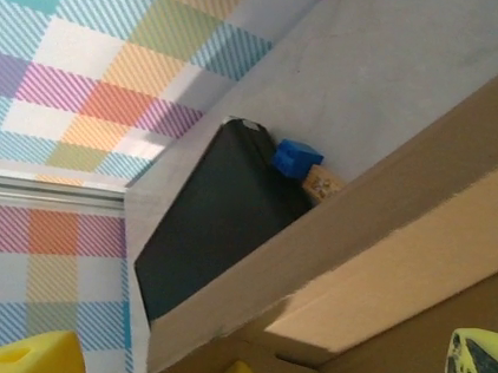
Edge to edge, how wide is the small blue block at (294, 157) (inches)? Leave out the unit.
1.6
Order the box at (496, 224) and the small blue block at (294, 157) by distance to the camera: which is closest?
box
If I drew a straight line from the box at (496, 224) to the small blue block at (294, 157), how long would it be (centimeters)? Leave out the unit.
24.1
